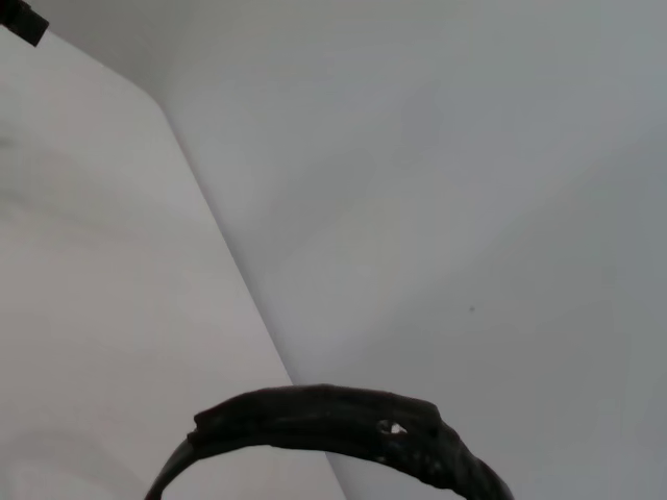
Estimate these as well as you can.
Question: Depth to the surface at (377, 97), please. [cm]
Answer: 56.4

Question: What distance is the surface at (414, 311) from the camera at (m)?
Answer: 0.486

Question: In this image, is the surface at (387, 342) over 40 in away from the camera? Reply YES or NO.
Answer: NO

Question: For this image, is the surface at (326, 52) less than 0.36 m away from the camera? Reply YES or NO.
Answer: NO

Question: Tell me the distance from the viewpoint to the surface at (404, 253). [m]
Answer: 0.505

